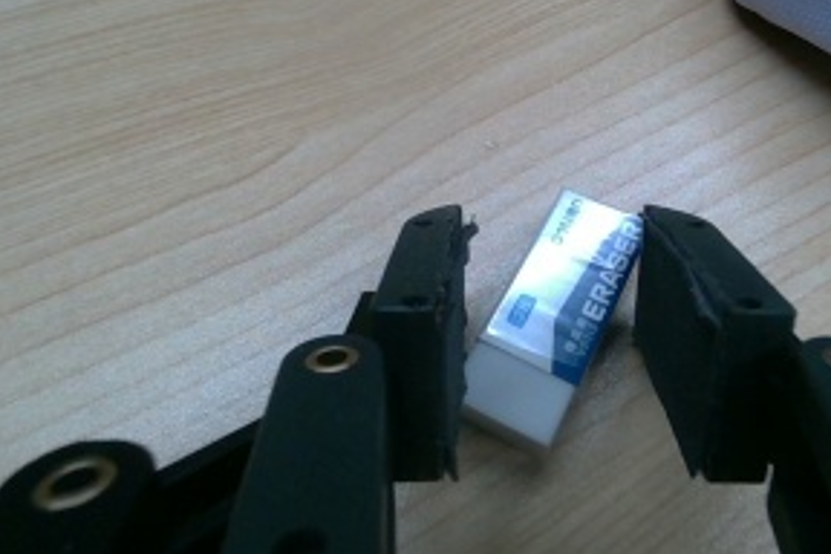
the eraser how wide
Give it in mm. Answer in JSON. -> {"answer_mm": 15}
What's the end-to-end length of the eraser? Give it in mm. Answer in JSON. -> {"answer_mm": 38}
